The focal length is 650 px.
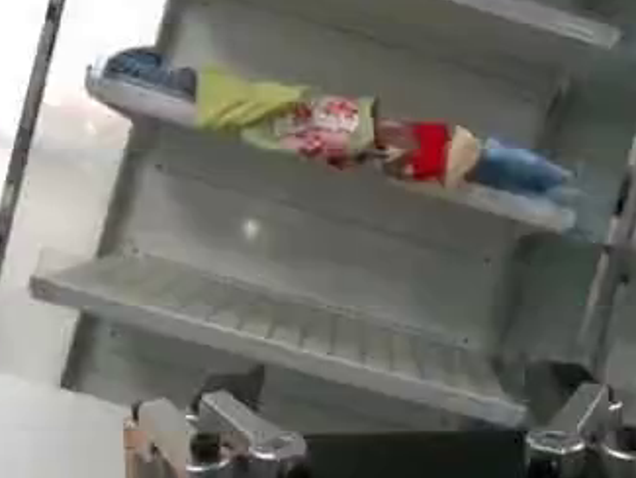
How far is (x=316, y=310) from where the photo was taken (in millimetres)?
1478

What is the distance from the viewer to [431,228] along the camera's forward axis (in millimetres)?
1483

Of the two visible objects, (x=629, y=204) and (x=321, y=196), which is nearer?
(x=629, y=204)

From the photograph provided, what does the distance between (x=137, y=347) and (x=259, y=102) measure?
709mm

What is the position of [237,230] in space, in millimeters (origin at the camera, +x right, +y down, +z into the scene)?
(-181, -20, 1522)

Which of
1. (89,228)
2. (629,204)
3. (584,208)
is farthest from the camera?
(89,228)

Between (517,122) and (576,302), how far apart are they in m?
0.576

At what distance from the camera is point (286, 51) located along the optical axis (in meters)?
1.517

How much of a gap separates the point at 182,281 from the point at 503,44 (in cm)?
82.8

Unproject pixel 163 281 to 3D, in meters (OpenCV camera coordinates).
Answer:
(-0.316, 0.087, 1.379)

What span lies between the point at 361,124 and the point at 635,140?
445mm

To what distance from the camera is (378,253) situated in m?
1.498

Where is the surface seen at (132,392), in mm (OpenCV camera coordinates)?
(-424, 354, 1541)

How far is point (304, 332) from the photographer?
4.175 feet

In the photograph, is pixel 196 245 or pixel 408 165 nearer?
pixel 408 165

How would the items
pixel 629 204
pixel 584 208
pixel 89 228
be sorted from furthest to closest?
pixel 89 228 → pixel 584 208 → pixel 629 204

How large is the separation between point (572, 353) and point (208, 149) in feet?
2.989

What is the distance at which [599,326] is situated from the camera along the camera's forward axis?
100.2 cm

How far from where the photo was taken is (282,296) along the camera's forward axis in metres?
1.517

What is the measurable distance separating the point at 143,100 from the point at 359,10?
0.483m

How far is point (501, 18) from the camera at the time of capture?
1.134 m

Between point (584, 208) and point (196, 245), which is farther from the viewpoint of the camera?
point (196, 245)

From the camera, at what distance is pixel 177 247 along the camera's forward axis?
1.540 m
